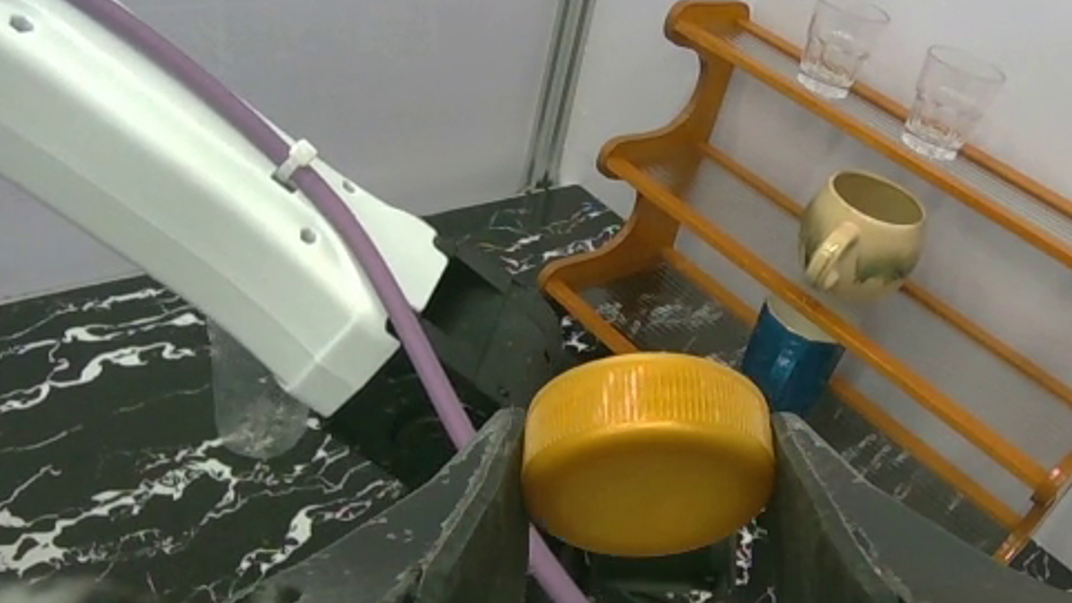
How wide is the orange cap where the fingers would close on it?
36 mm
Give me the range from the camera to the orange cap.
119 mm
